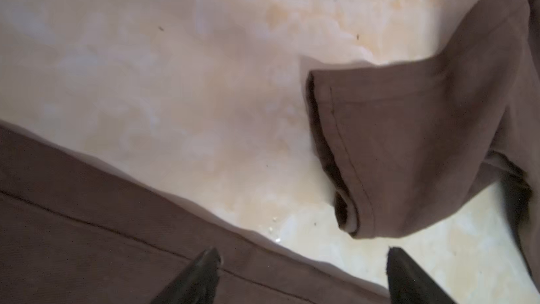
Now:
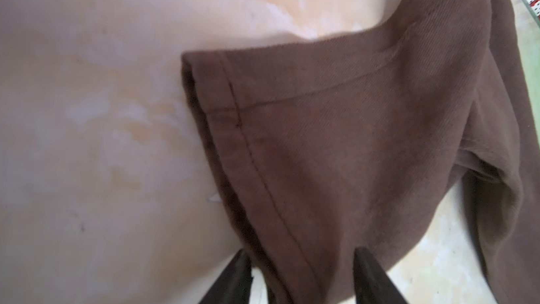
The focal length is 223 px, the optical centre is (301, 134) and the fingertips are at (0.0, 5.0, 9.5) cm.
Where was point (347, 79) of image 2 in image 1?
[403, 93]
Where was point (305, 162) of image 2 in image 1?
[370, 143]
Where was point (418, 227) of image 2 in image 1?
[452, 201]
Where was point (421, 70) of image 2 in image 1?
[461, 90]
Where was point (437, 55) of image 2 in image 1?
[474, 79]
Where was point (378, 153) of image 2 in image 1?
[423, 147]
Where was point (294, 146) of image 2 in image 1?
[364, 132]
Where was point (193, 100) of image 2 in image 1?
[311, 96]
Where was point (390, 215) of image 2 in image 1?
[431, 190]
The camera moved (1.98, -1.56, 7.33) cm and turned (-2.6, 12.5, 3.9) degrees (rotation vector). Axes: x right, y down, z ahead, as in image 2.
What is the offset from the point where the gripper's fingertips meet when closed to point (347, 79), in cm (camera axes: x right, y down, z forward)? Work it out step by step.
Same point in image 1: (403, 93)
Lens distortion: small
Without the rotation = (403, 93) rotated by (2.6, -12.5, -3.9) degrees = (346, 81)
Parallax in y = 81 - 79 = 2 px, too small to triangulate
Depth by eye ~ 13.0 cm
Right of the camera ~ 2.7 cm
Down from the camera ~ -3.0 cm
From the fingertips = (right, down, depth) - fingertips = (2.7, -3.0, 13.0) - (0.0, 5.0, 9.5) = (2.7, -8.0, 3.5) cm
Between the fingers? no
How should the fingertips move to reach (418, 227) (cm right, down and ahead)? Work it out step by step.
Same point in image 1: (452, 201)
Lens distortion: small
Without the rotation = (452, 201) rotated by (2.6, -12.5, -3.9) degrees = (391, 176)
Parallax in y = 176 - 227 = -51 px
Pixels from centre = 176 - 134 = 42 px
Depth = (focal length * move down - pixels from centre * move ahead) / parallax = (223 * (-1.56) - 42 * 7.33) / (-51) = (-347.88 - 307.86) / (-51) = -655.74 / (-51) = 12.9 cm
Right of the camera ~ 6.8 cm
Down from the camera ~ 5.1 cm
From the fingertips = (right, down, depth) - fingertips = (6.8, 5.1, 12.9) - (0.0, 5.0, 9.5) = (6.8, 0.1, 3.4) cm
Between the fingers? no
